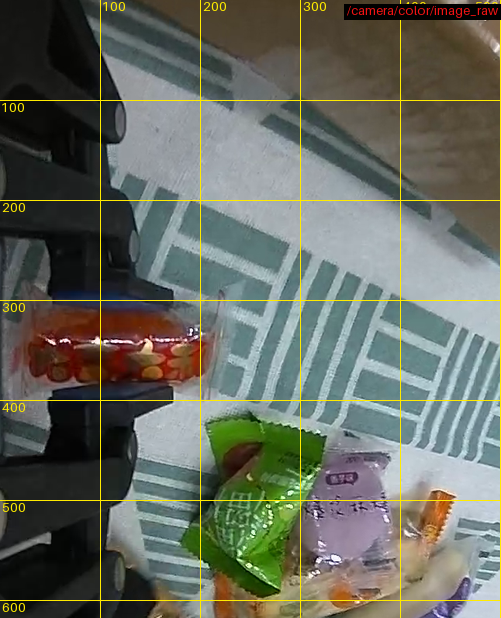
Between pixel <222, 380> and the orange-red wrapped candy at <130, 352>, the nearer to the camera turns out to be the orange-red wrapped candy at <130, 352>.
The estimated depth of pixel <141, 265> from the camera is 0.17 m.
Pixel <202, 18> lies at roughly 0.13 m from the camera.
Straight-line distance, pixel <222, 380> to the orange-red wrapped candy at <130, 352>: 0.06 m.
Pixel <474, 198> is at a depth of 0.15 m.
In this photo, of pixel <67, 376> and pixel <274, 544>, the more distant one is pixel <274, 544>.
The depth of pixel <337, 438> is 0.21 m.
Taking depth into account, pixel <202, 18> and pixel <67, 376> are 0.09 m apart.
